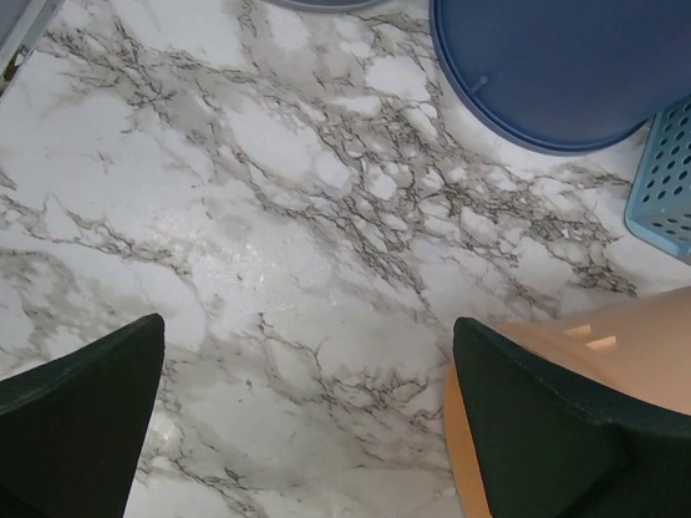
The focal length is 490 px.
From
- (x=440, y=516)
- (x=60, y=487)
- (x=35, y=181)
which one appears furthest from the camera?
(x=440, y=516)

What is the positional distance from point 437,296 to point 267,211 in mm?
158

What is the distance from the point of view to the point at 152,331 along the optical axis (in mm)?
137

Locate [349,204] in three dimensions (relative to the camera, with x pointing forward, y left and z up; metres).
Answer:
(0.405, -0.003, 0.045)

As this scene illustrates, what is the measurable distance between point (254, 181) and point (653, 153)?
36.7 centimetres

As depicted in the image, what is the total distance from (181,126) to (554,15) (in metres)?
0.281

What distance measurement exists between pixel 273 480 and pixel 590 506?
0.339 m

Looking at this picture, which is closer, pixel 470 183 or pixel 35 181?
pixel 35 181

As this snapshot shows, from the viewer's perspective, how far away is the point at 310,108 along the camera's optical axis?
1.337ft

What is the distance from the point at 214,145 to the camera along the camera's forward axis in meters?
0.388

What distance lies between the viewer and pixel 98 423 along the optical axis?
0.104 m

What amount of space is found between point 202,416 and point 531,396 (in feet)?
1.053

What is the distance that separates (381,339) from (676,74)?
0.911ft

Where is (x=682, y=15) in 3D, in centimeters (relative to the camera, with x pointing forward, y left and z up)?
(28.1, -19.0, 13.7)

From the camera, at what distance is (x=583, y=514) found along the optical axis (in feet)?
0.244

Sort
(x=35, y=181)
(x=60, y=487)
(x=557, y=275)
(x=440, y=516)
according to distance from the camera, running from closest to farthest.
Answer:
(x=60, y=487) → (x=35, y=181) → (x=440, y=516) → (x=557, y=275)

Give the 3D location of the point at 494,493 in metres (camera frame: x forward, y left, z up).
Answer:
(0.113, -0.035, -0.055)

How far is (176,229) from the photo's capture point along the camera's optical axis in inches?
14.78

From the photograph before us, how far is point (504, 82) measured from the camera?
1.302 ft

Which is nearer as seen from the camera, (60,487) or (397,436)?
(60,487)

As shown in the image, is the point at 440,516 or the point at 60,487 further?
the point at 440,516

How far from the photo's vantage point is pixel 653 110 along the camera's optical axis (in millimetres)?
393

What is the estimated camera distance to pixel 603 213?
17.81 inches
